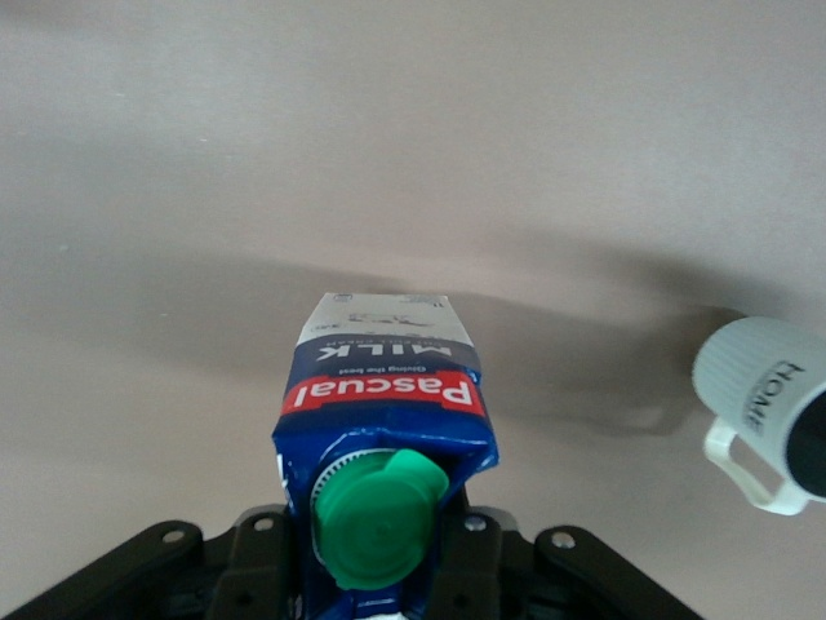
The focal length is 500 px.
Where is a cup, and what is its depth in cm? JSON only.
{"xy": [758, 375], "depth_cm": 27.6}
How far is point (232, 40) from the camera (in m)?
0.311
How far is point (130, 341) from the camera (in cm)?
37.0
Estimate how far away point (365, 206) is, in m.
0.338
